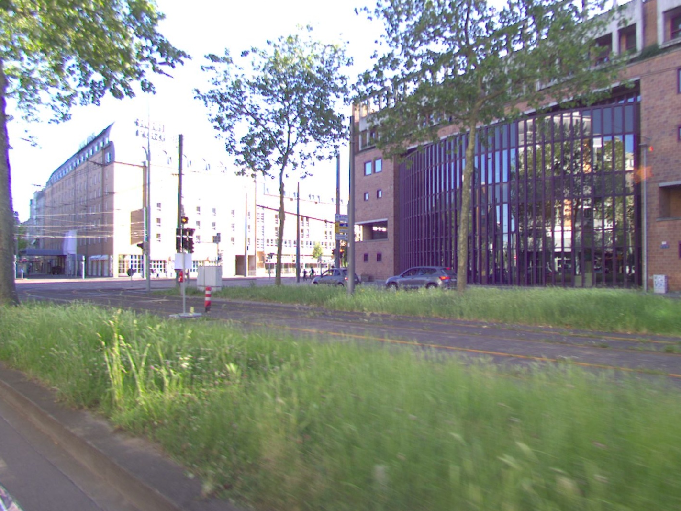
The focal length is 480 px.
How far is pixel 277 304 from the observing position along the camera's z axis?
19.0 metres

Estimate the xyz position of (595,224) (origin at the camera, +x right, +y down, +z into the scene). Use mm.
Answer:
(16425, -1943, 29678)

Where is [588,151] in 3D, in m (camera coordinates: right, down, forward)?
(16.02, -6.53, 29.80)

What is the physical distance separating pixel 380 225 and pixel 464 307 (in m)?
42.0

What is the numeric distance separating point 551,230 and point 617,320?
22499 mm

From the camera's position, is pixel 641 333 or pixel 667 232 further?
pixel 667 232

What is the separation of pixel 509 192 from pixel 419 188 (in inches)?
385

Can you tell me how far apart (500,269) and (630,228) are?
28.3 feet

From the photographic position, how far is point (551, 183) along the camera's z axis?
3124 centimetres

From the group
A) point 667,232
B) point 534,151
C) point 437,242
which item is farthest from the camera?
point 437,242

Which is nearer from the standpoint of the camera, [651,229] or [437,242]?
[651,229]

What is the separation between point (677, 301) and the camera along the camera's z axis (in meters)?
10.9

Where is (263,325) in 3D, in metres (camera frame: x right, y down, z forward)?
(-1.89, 1.69, 12.05)

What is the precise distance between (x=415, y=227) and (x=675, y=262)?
2071 cm

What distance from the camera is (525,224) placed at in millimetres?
32252

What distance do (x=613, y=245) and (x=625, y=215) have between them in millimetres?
1957

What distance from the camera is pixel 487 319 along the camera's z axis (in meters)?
12.2

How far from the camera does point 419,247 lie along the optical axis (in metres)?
41.3

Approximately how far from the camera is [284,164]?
24579 mm

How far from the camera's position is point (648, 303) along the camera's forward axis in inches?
434

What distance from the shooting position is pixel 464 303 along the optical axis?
44.2ft

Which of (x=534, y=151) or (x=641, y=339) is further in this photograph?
(x=534, y=151)

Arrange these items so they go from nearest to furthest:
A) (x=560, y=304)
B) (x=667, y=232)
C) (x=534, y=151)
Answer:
(x=560, y=304) < (x=667, y=232) < (x=534, y=151)
